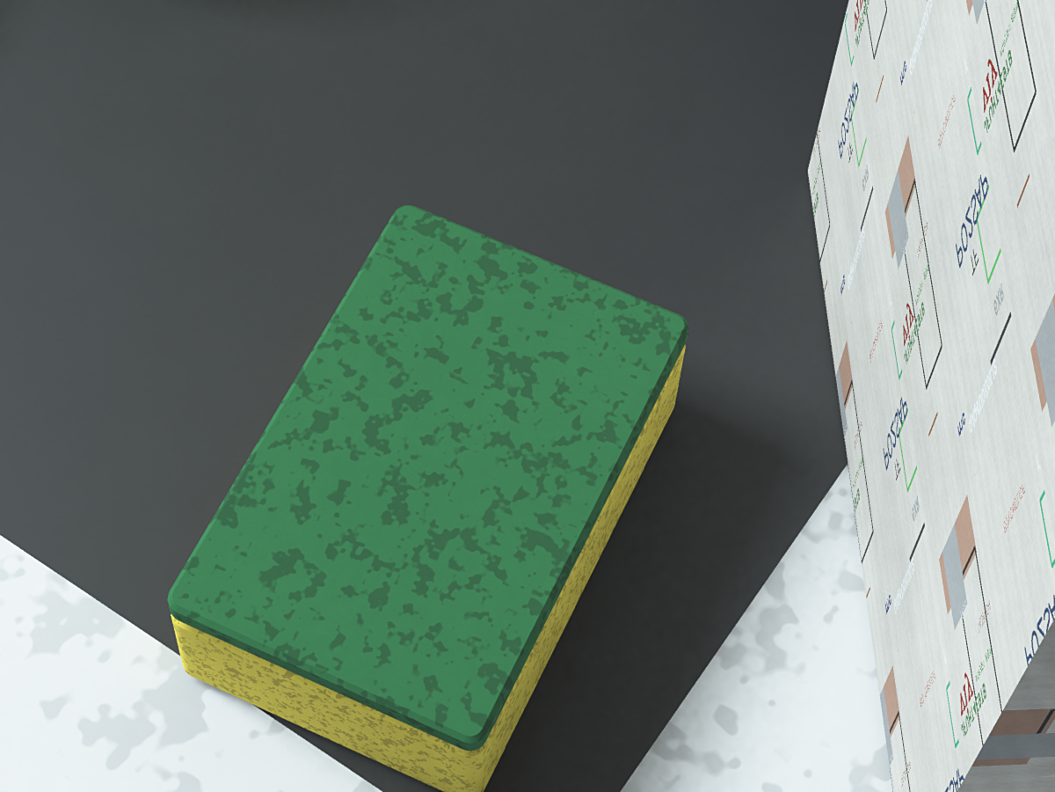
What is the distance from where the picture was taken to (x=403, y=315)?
484 mm

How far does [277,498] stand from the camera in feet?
1.518

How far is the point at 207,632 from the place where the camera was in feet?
1.485

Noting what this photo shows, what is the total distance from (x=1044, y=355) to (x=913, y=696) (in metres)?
0.116

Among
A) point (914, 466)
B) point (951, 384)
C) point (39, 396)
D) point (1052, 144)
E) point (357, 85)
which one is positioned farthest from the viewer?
point (357, 85)

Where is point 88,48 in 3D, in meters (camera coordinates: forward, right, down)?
(0.557, -0.103, -0.081)

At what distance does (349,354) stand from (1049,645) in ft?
0.561

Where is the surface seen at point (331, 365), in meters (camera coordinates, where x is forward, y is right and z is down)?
(0.478, -0.040, -0.006)

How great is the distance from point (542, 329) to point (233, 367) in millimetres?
75

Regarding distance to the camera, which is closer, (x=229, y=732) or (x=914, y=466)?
(x=914, y=466)

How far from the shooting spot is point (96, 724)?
47.5cm

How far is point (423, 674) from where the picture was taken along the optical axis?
446mm

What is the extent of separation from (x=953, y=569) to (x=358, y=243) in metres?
0.175

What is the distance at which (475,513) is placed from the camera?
0.463 metres

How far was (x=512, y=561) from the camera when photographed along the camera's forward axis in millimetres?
458

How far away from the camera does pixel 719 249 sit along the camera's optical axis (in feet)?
1.758

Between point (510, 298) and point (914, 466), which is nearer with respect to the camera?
point (914, 466)
